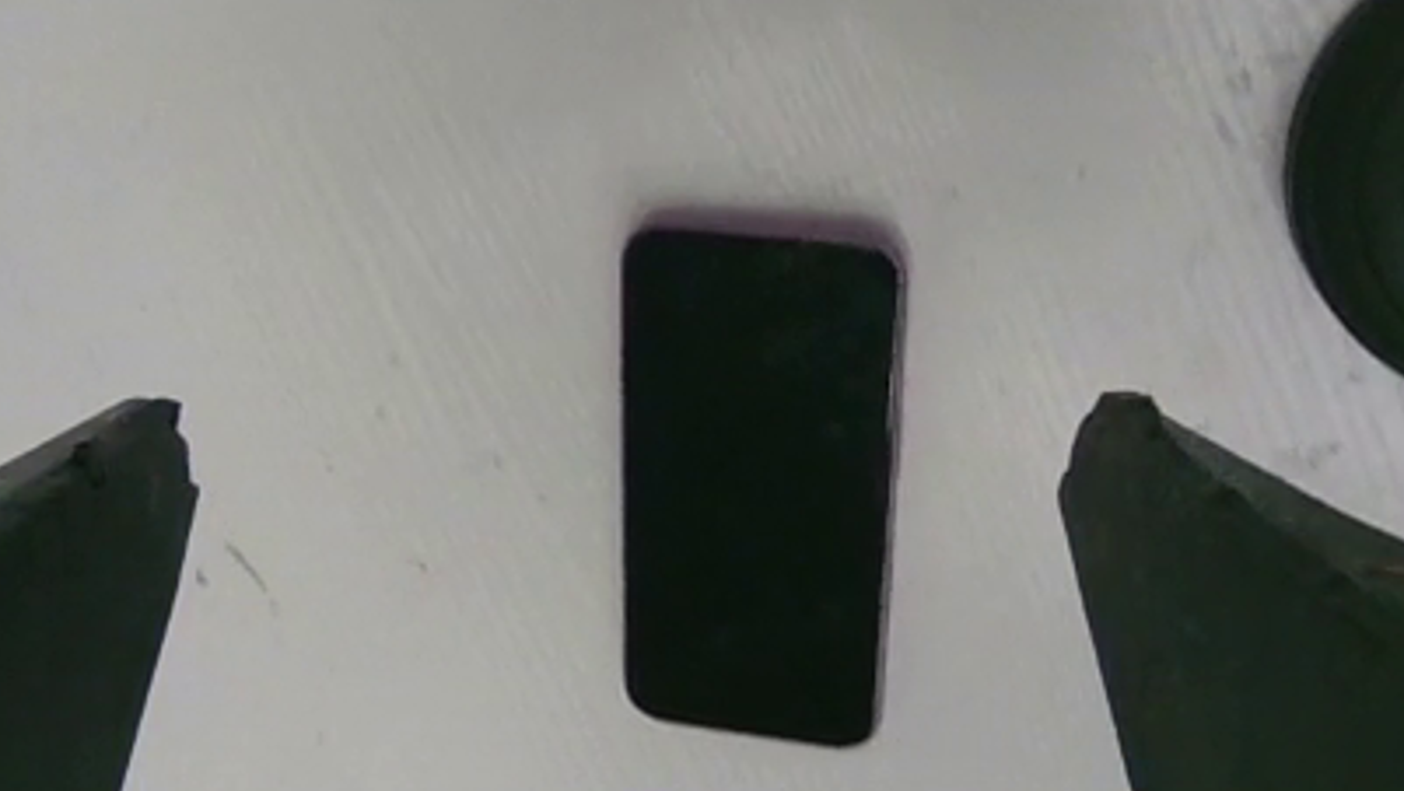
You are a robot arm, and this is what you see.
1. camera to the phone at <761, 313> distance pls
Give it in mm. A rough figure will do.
373
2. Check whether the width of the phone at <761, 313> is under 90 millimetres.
Yep.
